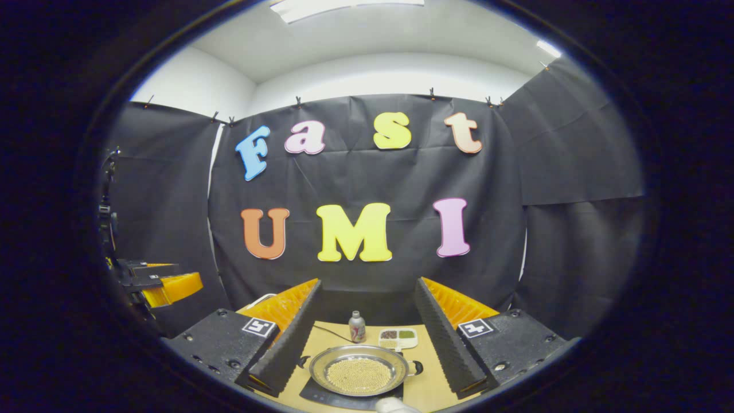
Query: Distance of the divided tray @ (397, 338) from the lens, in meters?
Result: 0.571 m
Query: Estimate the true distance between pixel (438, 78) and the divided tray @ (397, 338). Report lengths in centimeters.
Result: 168.9 cm
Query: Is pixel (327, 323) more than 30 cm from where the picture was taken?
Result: Yes
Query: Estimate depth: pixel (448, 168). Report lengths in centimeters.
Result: 78.9 cm
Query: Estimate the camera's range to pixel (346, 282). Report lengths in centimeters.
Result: 81.3 cm
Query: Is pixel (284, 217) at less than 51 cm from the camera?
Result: No
